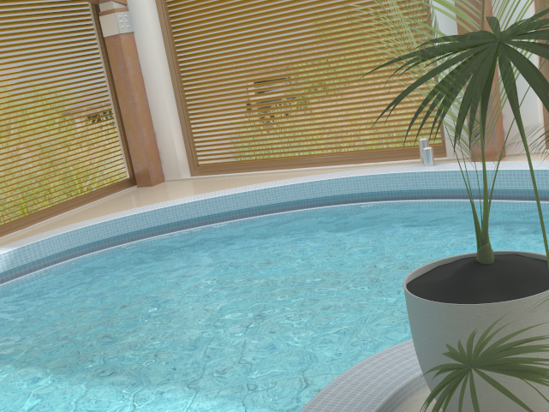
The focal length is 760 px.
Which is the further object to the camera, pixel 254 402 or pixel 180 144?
pixel 180 144

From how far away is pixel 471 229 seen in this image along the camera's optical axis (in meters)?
7.06

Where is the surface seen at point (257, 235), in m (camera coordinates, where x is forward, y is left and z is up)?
(8.22, 0.19, -0.33)

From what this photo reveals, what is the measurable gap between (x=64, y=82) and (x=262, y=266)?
991 centimetres

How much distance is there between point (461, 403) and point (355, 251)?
480cm

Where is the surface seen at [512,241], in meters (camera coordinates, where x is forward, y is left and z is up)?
(6.54, -2.01, -0.30)

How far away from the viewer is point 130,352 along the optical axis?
5.48m

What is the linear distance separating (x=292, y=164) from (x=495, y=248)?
4425 mm

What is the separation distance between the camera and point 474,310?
2.91 meters

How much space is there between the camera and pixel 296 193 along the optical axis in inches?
354

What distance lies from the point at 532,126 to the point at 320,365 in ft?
16.1

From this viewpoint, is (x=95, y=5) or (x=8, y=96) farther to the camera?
(x=95, y=5)

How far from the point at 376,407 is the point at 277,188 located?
5.74 meters

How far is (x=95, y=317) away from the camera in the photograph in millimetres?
6417

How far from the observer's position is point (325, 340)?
5103 millimetres

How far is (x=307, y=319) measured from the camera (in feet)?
18.2

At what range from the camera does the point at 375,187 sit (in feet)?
28.6

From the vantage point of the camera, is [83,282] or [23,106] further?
[23,106]

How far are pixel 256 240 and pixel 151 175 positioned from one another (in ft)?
11.6

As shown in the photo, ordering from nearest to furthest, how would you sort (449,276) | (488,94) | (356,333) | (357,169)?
(488,94) → (449,276) → (356,333) → (357,169)

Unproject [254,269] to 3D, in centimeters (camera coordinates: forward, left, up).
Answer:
(701, 18, -59)

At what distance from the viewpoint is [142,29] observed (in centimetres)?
1081

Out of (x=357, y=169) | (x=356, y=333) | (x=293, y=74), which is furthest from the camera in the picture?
(x=293, y=74)
